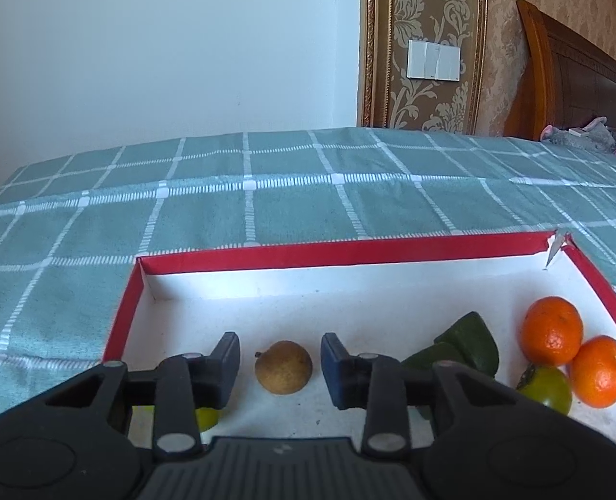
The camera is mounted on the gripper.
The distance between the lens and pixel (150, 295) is 21.1 cm.
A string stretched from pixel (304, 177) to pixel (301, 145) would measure 9.9 cm.
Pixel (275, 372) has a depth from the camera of 15.9 cm.
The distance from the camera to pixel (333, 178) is 37.2 cm.
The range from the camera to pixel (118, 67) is 54.1 cm.
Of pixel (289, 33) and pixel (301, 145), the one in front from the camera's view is pixel (301, 145).
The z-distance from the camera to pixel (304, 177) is 37.6 cm.
